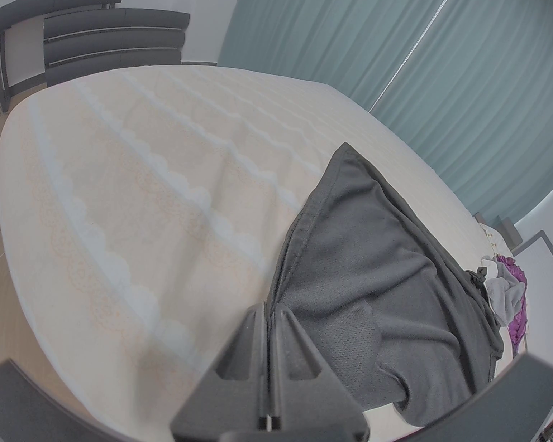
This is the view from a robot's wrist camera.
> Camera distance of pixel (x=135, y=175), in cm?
~12.7 cm
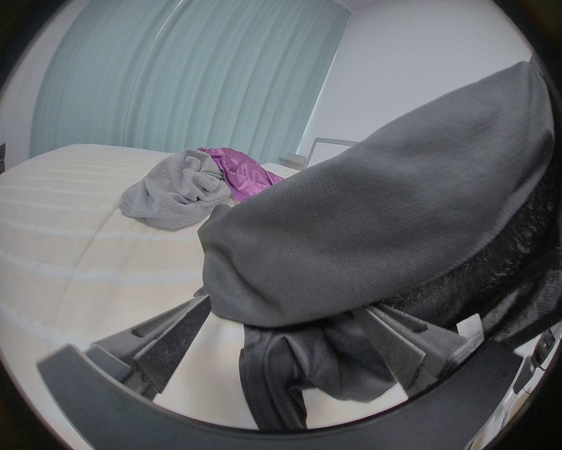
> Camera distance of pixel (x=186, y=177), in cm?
~22.3 cm
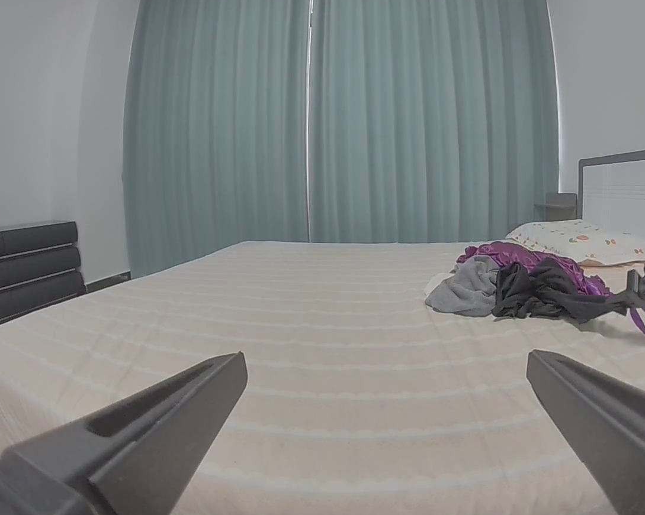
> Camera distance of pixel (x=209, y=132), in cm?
~209.9 cm
